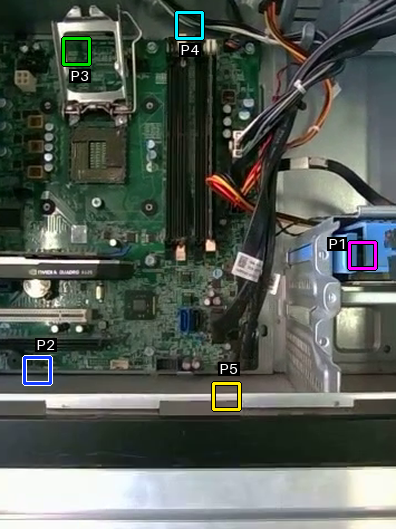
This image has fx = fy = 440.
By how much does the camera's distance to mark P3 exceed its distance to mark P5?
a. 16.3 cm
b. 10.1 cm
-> a
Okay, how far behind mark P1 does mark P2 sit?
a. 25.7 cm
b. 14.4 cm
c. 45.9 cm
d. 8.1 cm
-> b
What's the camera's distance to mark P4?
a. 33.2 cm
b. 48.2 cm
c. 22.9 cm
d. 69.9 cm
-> a
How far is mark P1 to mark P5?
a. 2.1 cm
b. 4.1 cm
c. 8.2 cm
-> c
